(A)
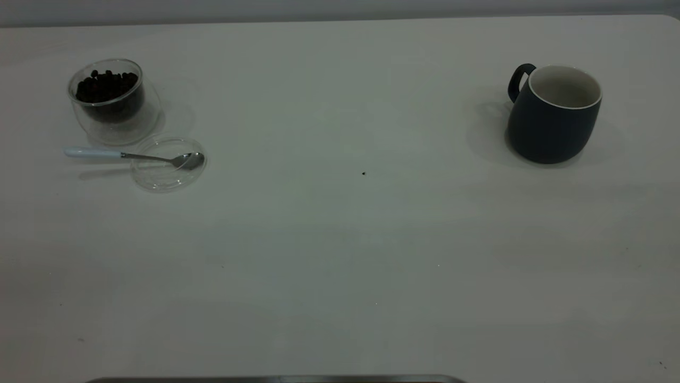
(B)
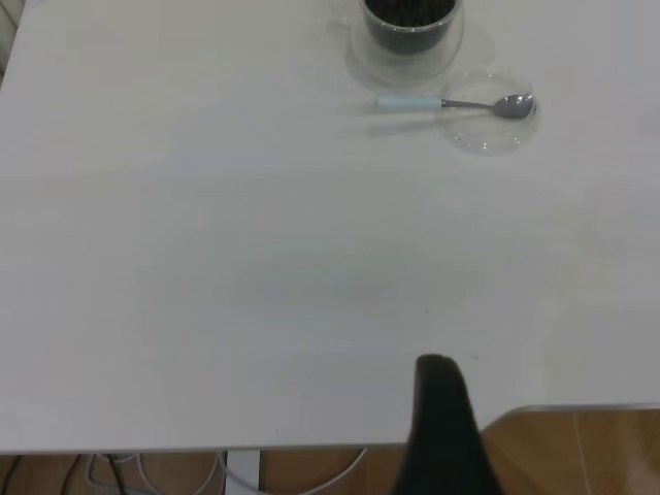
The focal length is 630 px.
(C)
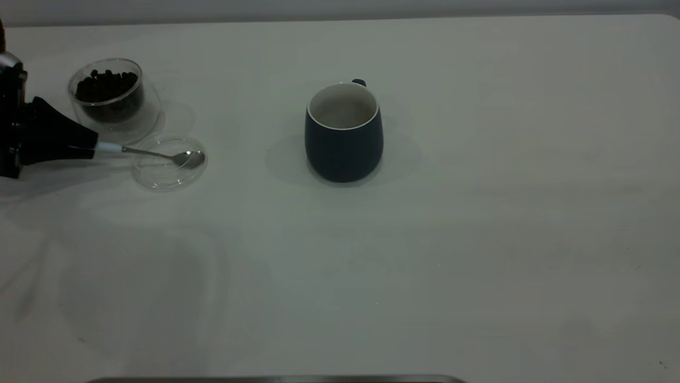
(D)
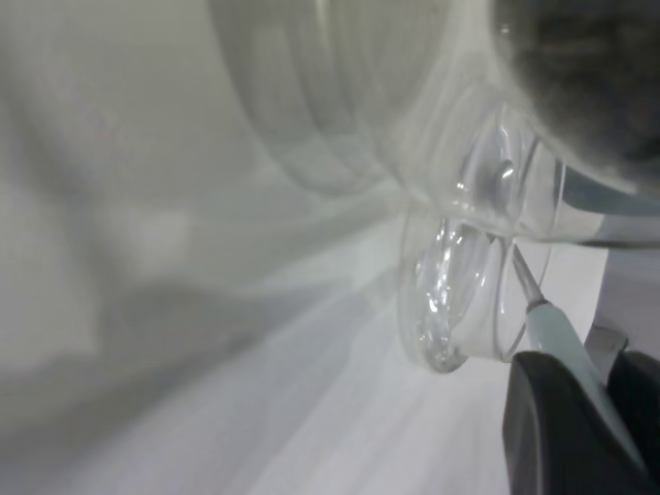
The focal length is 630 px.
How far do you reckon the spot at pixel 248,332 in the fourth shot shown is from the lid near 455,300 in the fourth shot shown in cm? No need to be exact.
12 centimeters

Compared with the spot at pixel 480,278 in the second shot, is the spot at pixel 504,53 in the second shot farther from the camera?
yes

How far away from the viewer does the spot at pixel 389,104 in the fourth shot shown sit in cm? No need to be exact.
15 centimeters

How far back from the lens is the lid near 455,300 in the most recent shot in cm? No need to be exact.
23 centimeters

